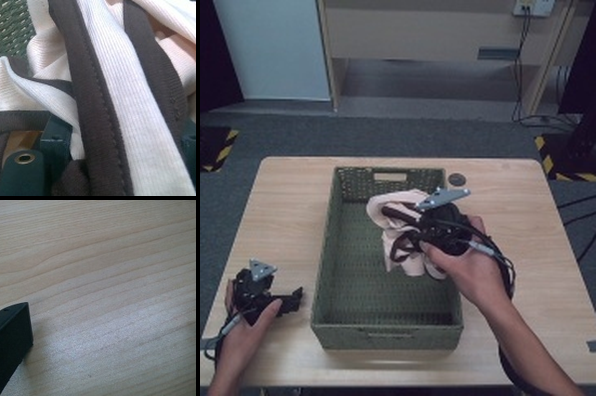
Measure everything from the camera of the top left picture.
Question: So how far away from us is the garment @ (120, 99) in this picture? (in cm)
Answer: 6.9 cm

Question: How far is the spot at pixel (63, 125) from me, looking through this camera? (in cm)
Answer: 8.2 cm

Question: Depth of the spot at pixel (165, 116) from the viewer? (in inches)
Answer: 2.8 in

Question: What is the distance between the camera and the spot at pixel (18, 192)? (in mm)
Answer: 56 mm

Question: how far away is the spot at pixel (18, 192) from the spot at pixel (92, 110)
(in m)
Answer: 0.029 m

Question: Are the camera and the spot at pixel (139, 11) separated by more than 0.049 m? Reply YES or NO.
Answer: YES

